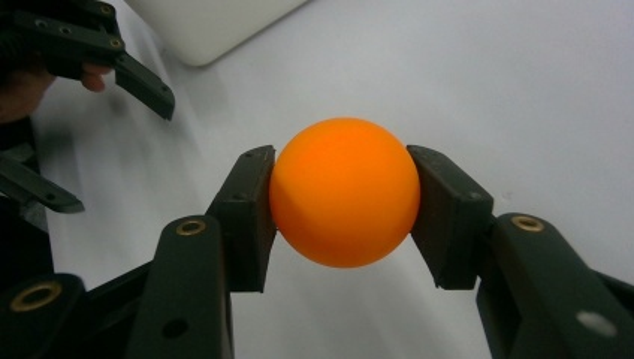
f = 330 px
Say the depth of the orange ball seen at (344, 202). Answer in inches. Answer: 3.0 inches
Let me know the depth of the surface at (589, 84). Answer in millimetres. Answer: 171 millimetres
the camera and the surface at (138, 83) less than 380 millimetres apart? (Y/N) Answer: Y
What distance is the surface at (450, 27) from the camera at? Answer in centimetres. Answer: 21.0 centimetres
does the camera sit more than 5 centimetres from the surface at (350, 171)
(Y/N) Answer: Y
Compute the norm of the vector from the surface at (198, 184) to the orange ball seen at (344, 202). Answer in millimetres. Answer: 158 millimetres
